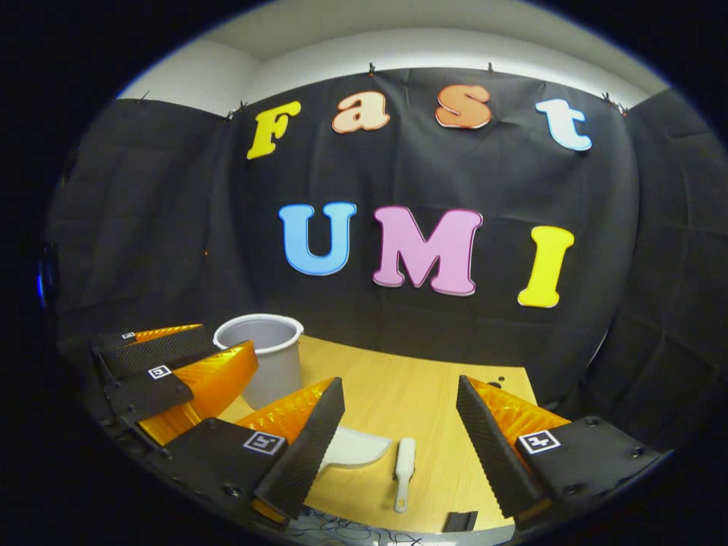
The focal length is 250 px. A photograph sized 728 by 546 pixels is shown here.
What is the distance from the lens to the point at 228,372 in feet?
0.371

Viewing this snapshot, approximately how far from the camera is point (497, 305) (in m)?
0.618

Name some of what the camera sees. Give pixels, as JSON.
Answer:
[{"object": "broom", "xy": [403, 462]}, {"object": "dustpan", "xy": [359, 447]}, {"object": "bin", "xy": [265, 356]}]

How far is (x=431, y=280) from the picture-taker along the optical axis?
67.3 cm

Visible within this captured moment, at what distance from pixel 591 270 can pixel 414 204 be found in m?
0.585

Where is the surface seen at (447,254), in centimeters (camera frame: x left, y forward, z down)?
(-22.6, 63.4, -5.9)

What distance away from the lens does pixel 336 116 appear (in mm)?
663

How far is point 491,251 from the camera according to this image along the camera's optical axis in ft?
1.935

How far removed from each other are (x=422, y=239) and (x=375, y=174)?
25.9 cm

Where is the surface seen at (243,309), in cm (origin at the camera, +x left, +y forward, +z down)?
(57.7, 104.6, 18.7)

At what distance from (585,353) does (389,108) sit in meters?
1.130

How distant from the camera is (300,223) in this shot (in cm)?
79.7

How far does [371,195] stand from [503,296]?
50.8 centimetres

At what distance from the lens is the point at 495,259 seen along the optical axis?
59.1cm

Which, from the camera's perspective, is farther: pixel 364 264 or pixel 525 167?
pixel 364 264

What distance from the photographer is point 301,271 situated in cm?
84.5

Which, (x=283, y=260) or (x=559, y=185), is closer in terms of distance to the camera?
(x=559, y=185)

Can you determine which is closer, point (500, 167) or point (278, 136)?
point (500, 167)
